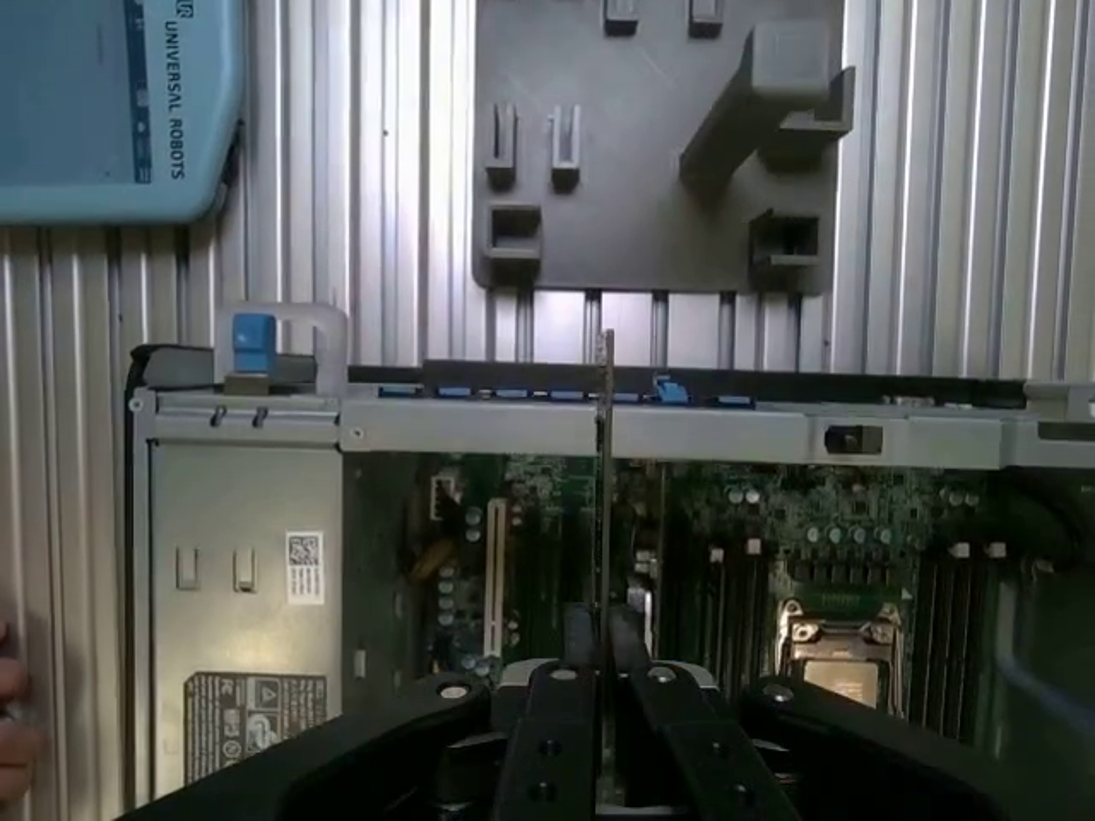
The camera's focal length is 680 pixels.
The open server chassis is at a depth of 22.9 centimetres.
